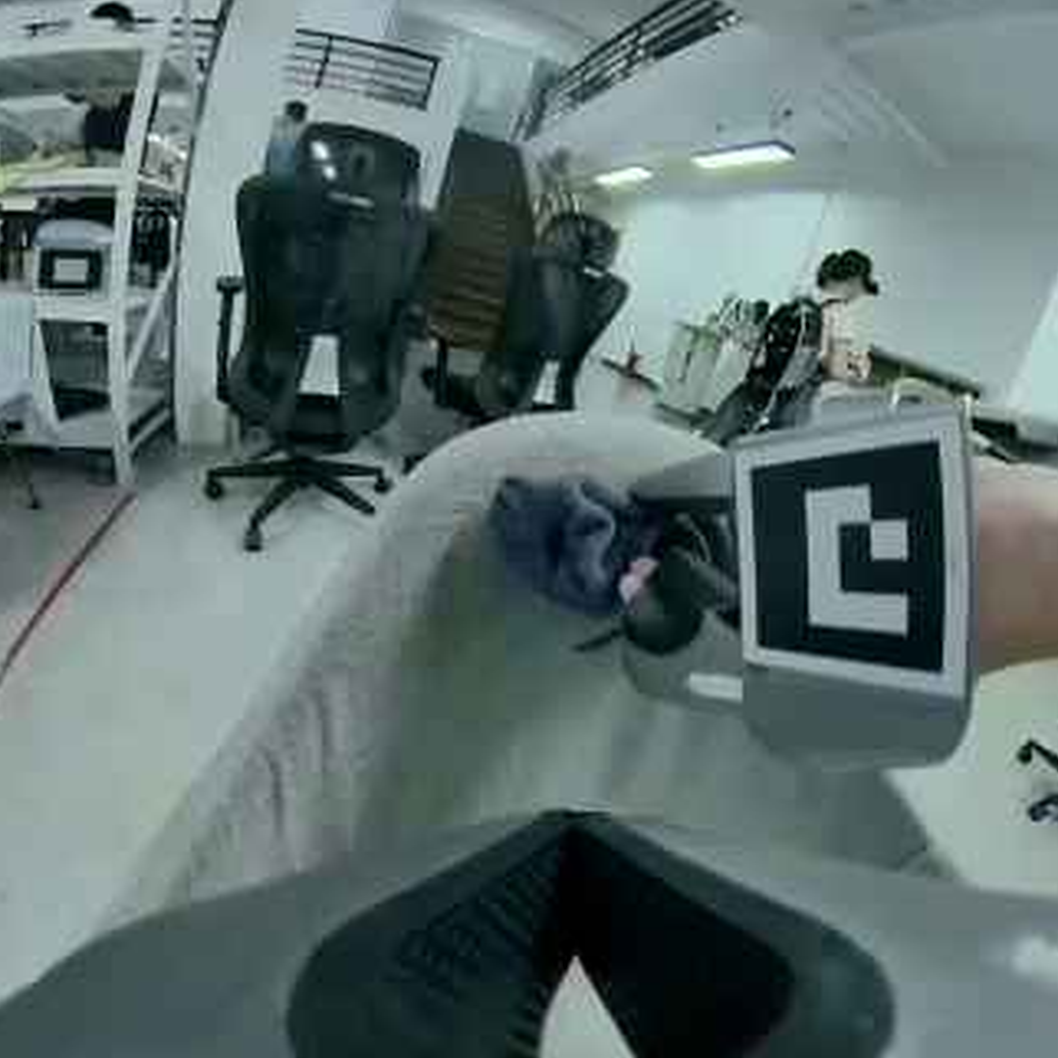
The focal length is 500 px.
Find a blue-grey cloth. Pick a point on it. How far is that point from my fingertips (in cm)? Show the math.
Where the fingertips would meet: pixel (599, 796), depth ≈ 11.0 cm
Blue-grey cloth: pixel (570, 537), depth ≈ 21.6 cm
Ahead = object depth − fingertip depth = 21.6 − 11.0 = 10.6 cm
Right of the fingertips ≈ -0.6 cm
Down from the fingertips ≈ -6.7 cm
Total distance = √(ahead² + right² + down²) = √(10.6² + (-0.6)² + (-6.7)²) = 12.6 cm
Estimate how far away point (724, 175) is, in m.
3.605
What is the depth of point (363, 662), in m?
0.215
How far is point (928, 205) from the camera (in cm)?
230.9
